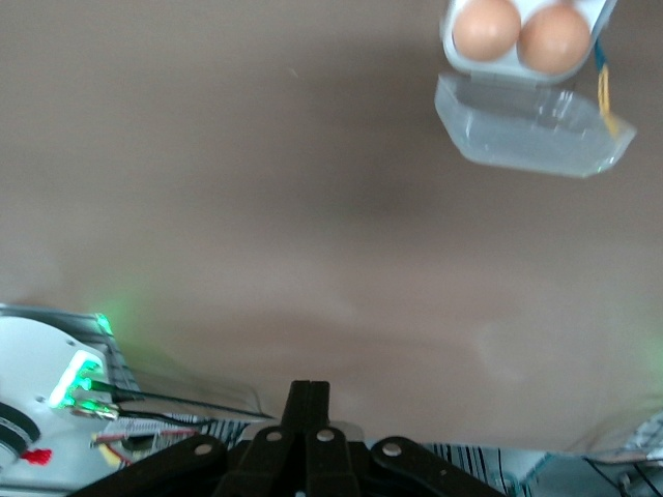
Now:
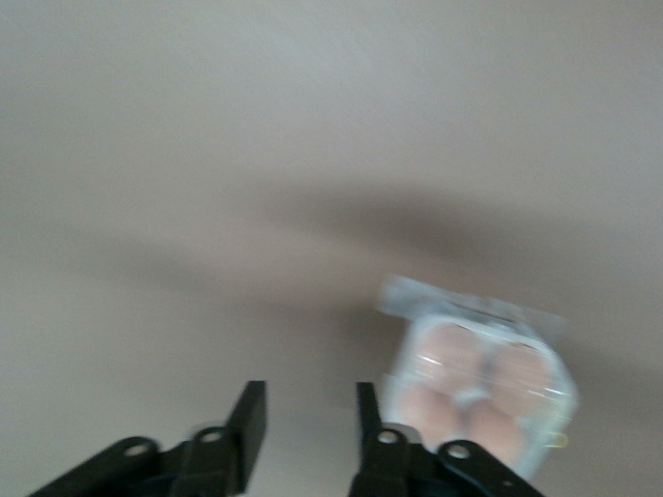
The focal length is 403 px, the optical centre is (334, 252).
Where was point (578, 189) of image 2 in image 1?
out of view
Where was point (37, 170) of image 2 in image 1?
out of view
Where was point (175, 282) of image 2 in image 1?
out of view
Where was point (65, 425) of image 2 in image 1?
[130, 157]
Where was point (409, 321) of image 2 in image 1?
out of view
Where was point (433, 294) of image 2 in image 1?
out of view
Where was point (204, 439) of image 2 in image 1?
on the gripper
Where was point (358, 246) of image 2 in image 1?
out of view
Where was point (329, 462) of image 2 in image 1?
[387, 148]
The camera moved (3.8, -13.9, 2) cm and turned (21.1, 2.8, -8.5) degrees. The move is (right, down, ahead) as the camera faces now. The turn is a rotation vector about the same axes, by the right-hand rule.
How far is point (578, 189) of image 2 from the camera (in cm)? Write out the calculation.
Match in image 1: out of view, so can't triangulate
Depth ≈ 26.6 cm
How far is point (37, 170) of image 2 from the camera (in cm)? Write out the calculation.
Match in image 1: out of view, so can't triangulate
Depth ≈ 29.2 cm
